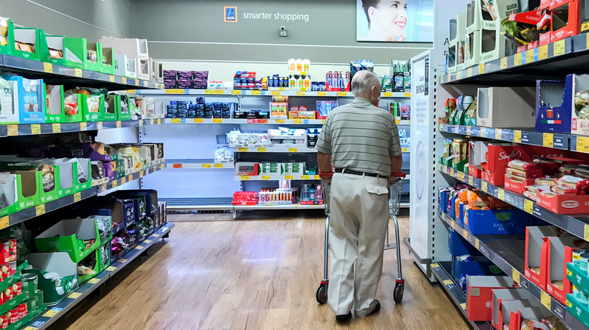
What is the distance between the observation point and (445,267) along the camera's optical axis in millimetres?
3793

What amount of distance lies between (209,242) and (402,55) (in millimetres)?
4065

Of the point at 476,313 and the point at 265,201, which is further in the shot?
the point at 265,201

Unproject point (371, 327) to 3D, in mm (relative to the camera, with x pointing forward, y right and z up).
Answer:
(3117, 523, -1100)

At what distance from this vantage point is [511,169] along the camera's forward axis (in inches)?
100

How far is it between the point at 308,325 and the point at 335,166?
111 cm

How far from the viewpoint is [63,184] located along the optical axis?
3143mm

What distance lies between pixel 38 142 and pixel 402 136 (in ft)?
15.4

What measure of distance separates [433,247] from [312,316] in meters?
1.25

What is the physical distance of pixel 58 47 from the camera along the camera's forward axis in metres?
3.29

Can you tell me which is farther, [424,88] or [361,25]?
[361,25]

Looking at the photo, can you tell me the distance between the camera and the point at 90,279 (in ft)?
11.4

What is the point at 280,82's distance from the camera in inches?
253

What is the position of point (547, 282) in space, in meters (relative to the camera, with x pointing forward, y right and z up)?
(2.10, 1.15, -0.53)

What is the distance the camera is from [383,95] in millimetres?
6359

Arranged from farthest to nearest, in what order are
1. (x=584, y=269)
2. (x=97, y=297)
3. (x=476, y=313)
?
(x=97, y=297)
(x=476, y=313)
(x=584, y=269)

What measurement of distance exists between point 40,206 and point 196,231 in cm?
311

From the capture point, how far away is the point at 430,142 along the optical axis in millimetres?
3807

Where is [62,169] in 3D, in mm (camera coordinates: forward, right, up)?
(3154, -1588, -28)

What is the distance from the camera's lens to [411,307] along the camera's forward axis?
3439mm

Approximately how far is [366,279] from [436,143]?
1.32m

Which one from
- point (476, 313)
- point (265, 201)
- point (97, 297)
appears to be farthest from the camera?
point (265, 201)
